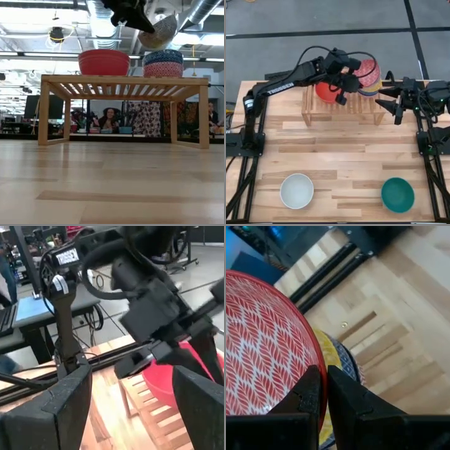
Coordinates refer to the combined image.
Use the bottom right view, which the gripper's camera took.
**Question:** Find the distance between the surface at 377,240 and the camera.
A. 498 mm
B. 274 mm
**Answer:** A.

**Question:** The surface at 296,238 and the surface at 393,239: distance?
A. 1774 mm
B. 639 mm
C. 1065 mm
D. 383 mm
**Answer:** A.

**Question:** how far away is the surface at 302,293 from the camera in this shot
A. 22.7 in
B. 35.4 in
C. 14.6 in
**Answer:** A.

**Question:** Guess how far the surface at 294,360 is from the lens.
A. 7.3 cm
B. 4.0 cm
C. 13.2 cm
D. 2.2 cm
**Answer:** C.

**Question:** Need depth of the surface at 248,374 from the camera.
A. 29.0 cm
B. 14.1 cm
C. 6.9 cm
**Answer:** B.

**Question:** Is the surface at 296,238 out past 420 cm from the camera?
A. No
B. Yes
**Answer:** A.

